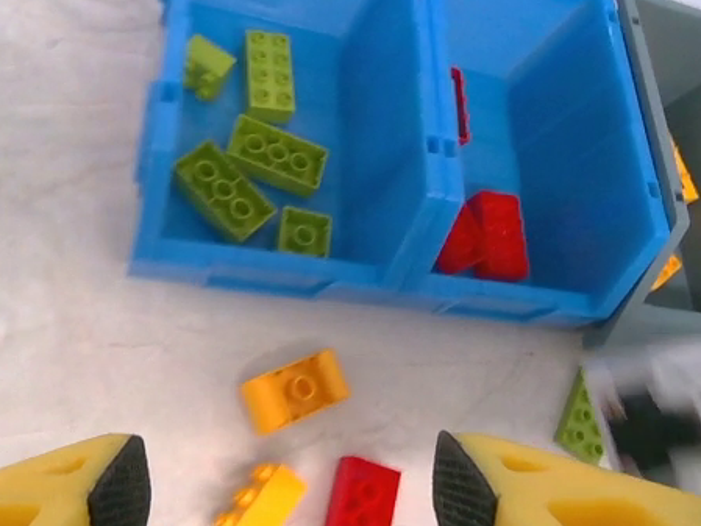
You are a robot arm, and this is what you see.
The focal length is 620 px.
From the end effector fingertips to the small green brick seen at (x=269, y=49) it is 37.5 cm.
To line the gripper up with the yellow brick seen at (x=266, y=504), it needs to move 1.1 cm left.
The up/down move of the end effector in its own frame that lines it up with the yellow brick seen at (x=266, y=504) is 19.0 cm down.
